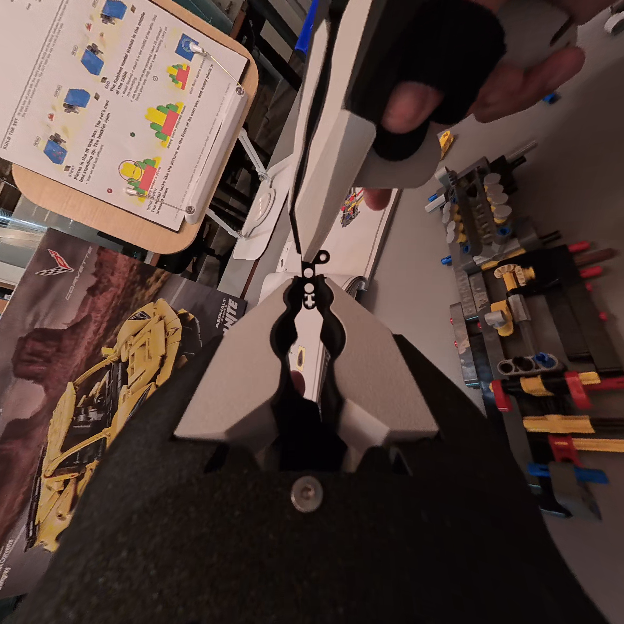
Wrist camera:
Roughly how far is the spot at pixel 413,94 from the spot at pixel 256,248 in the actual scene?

Between the spot at pixel 413,94 and the spot at pixel 256,248, the distance is 435 millimetres.

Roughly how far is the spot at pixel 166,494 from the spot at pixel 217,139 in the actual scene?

Between the spot at pixel 166,494 and the spot at pixel 217,139, the distance is 450 millimetres.

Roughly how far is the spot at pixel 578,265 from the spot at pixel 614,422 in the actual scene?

Between the spot at pixel 578,265 and the spot at pixel 614,422, the distance is 80 millimetres.

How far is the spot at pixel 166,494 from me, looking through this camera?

The spot at pixel 166,494 has a depth from the camera of 50 millimetres.

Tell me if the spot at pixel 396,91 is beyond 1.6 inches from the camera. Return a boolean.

True

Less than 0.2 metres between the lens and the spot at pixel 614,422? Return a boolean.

True

